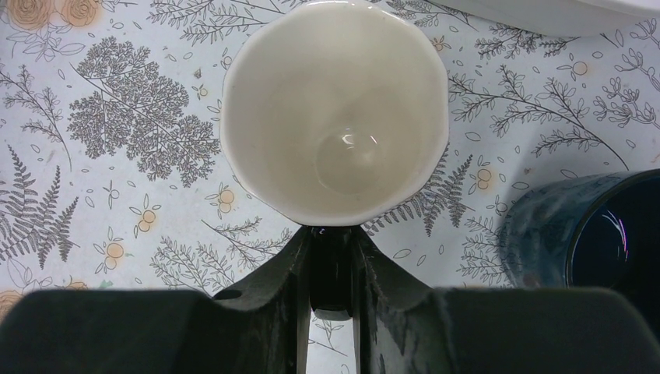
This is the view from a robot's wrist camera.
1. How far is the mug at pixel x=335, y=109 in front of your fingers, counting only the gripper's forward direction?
It's 4.9 cm.
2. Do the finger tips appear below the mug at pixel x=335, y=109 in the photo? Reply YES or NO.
YES.
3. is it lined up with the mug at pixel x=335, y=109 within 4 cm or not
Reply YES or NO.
YES.
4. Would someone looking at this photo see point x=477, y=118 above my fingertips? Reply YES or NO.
YES.
